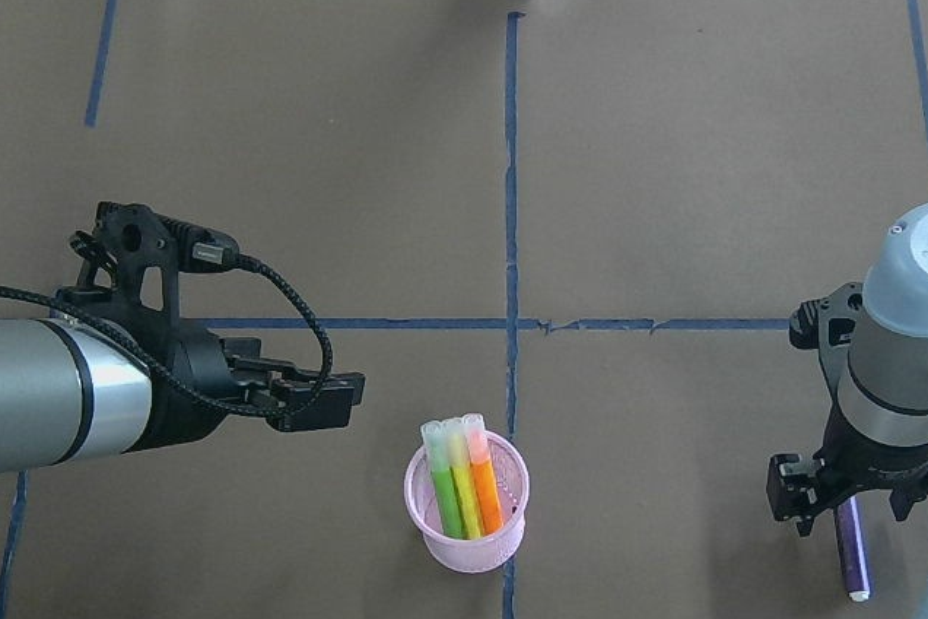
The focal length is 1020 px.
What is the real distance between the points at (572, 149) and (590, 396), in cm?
25.5
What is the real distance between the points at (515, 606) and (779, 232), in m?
0.42
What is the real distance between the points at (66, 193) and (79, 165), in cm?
3.0
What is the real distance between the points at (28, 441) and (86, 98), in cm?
62.5
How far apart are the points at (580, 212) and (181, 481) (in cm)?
42.5
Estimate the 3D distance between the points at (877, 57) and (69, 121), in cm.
78.7
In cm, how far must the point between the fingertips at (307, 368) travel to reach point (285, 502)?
16.4
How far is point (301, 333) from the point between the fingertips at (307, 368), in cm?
17.7
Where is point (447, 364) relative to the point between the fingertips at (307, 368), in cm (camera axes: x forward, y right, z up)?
17.2, 8.3, 1.7
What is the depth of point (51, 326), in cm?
50.9
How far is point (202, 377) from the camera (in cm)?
57.3
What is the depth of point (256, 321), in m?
0.90
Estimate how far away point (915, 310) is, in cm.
53.6
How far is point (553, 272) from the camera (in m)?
0.92
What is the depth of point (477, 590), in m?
0.81
